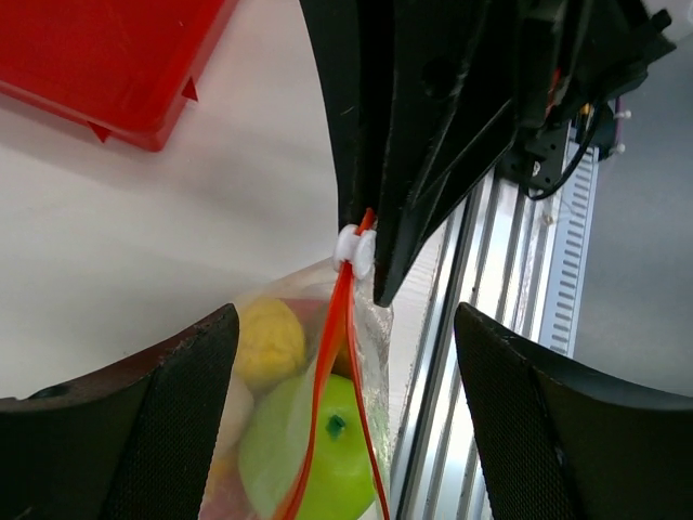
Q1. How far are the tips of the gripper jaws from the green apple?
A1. 110 mm

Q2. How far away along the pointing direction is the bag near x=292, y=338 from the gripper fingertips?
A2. 44 mm

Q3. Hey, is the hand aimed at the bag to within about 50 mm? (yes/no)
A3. No

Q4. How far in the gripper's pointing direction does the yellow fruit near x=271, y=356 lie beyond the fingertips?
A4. 32 mm

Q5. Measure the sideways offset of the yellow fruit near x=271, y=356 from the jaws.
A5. Left by 43 mm

